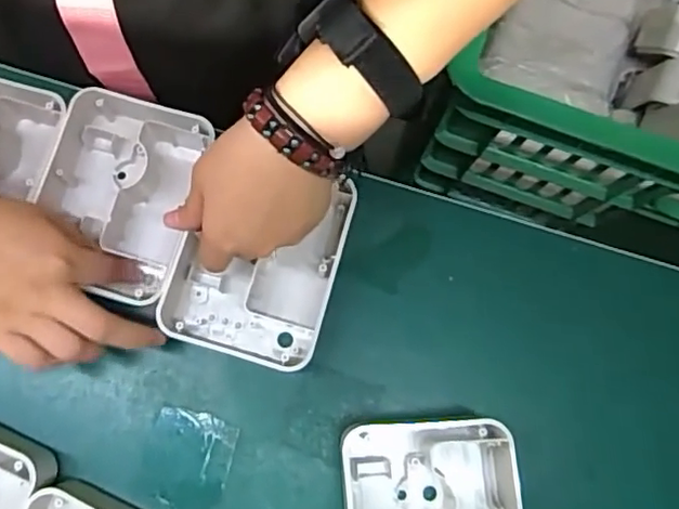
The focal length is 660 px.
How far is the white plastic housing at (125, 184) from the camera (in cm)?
43.5
